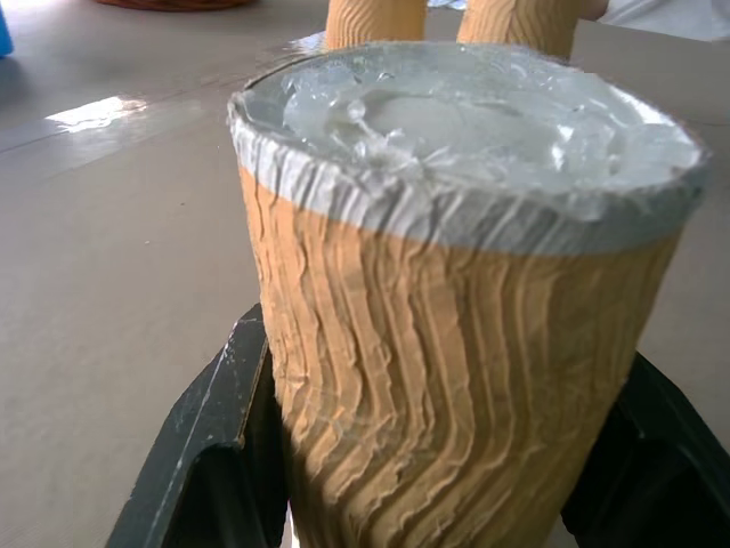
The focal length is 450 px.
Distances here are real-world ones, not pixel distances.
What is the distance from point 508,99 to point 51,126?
0.247 meters

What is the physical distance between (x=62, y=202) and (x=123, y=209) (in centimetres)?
2.5

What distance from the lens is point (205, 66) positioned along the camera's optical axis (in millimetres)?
306

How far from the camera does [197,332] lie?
125mm

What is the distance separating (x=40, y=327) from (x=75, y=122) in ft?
0.505

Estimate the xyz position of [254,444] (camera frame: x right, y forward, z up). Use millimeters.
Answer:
(-15, 61, -23)

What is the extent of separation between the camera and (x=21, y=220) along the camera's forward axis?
0.531ft

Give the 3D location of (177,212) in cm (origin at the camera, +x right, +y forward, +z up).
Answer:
(-7.2, 17.1, 2.4)

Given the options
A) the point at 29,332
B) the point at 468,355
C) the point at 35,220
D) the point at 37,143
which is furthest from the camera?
the point at 37,143

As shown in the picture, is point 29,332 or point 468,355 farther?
point 29,332

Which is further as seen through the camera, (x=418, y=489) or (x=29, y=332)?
(x=29, y=332)

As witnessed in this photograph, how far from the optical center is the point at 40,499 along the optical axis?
3.52 inches

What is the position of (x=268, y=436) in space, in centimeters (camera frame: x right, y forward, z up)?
(-1.4, 6.5, -2.3)

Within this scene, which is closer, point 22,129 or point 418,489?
point 418,489

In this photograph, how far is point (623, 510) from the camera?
6.3cm

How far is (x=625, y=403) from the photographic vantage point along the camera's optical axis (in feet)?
0.211

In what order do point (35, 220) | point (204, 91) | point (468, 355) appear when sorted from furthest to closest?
point (204, 91) → point (35, 220) → point (468, 355)

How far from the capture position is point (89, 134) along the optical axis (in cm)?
22.2

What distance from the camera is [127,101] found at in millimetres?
256

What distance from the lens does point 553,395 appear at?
0.174 feet

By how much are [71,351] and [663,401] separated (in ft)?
0.436

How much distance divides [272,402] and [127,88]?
278mm

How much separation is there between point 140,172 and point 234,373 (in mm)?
159
